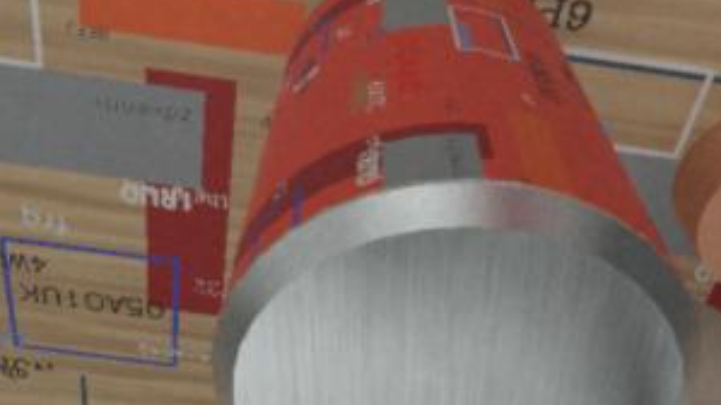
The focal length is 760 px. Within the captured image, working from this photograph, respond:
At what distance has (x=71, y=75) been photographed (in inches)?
8.08

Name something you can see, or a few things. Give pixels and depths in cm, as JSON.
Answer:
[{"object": "can", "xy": [447, 271], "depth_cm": 9.9}]

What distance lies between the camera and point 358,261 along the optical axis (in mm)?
99

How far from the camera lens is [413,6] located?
0.502 feet

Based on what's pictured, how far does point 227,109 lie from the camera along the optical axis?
210mm
